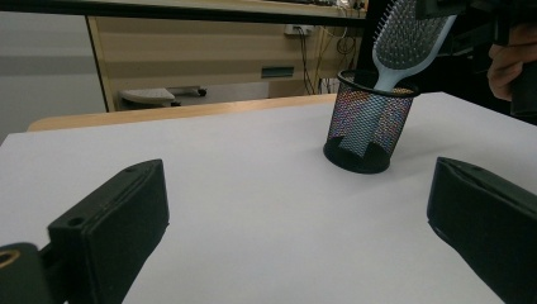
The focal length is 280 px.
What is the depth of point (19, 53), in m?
1.023
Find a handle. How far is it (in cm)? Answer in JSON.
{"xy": [522, 94], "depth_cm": 25.5}
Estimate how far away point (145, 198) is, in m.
0.076
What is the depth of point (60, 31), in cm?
104.7
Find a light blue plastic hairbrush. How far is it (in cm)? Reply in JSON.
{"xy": [410, 38], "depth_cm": 29.8}
